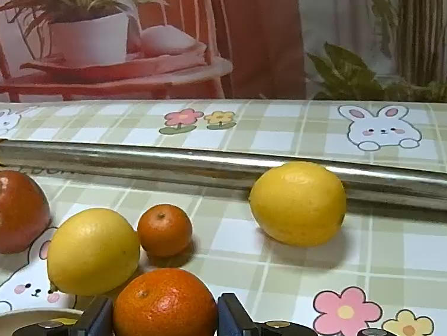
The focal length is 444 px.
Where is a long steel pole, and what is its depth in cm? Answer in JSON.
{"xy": [185, 160], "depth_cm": 34.8}
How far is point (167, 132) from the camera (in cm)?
44.3
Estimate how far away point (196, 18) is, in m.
0.615
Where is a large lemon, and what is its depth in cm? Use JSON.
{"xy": [93, 252], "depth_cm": 26.2}
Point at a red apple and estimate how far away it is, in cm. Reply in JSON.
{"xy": [11, 210], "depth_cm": 31.8}
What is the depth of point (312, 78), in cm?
61.8
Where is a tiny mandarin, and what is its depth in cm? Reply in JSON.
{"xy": [165, 231], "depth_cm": 29.1}
